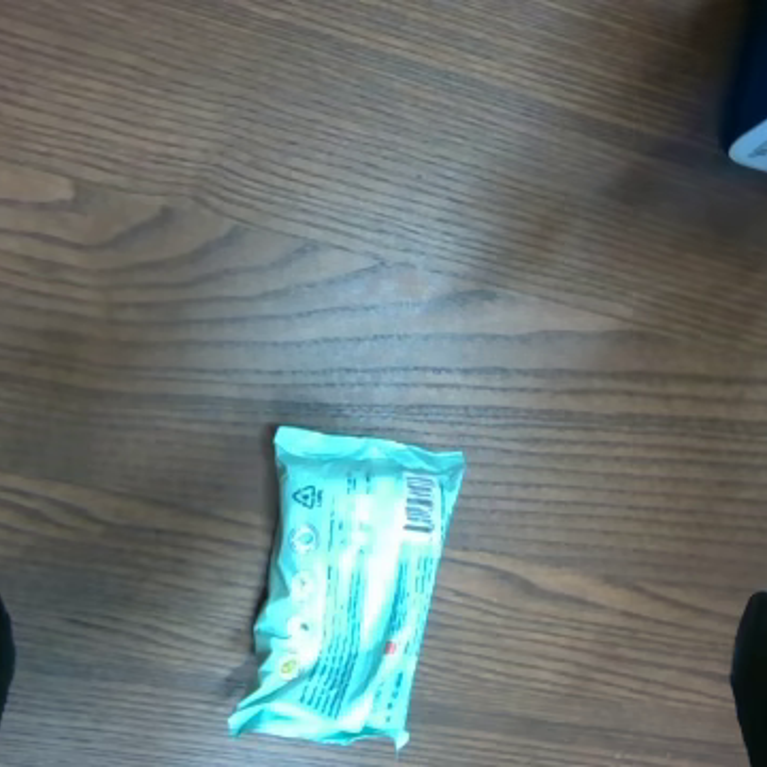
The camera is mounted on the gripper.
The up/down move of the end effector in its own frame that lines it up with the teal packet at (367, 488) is 9 centimetres down.
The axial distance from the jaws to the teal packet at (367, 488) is 17 centimetres.
